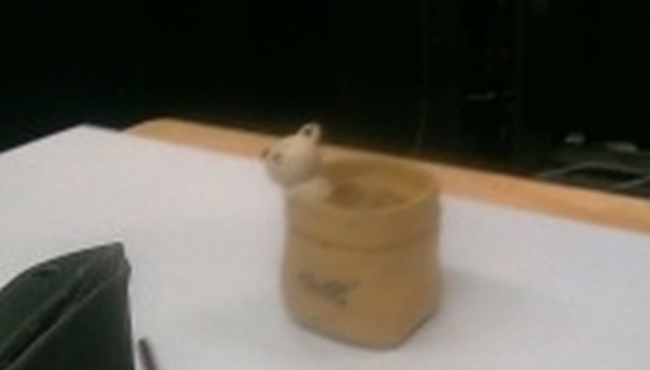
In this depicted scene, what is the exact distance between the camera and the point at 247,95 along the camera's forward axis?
1.78 metres

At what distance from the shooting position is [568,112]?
226.1 centimetres

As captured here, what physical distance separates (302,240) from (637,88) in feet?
6.87

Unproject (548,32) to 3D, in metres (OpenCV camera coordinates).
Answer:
(0.533, -0.360, 1.802)

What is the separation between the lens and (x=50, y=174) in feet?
2.18

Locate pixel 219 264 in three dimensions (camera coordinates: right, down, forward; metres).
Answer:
(-0.066, 0.051, 0.476)

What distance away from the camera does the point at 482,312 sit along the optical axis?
0.39 m

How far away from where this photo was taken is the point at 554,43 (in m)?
1.88

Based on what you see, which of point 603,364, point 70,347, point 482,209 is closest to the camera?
point 70,347

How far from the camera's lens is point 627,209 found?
0.55 metres

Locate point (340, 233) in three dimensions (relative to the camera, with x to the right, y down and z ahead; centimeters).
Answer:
(0.8, 2.3, 35.1)

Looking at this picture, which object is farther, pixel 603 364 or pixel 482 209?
pixel 482 209

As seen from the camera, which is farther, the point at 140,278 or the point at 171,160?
the point at 171,160

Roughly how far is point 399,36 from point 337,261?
1.38 meters

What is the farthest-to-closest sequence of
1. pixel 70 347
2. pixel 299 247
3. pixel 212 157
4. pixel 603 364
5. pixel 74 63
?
pixel 74 63
pixel 212 157
pixel 299 247
pixel 603 364
pixel 70 347

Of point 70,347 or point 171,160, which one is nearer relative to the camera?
point 70,347

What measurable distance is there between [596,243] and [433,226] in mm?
146

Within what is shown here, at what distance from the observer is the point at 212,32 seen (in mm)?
1644

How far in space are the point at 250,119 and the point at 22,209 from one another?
3.977 ft

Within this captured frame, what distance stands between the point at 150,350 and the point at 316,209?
4.73 inches

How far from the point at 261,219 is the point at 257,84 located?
129.7 centimetres

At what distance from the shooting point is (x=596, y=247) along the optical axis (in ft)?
1.48

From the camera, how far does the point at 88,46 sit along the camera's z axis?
1.40 meters
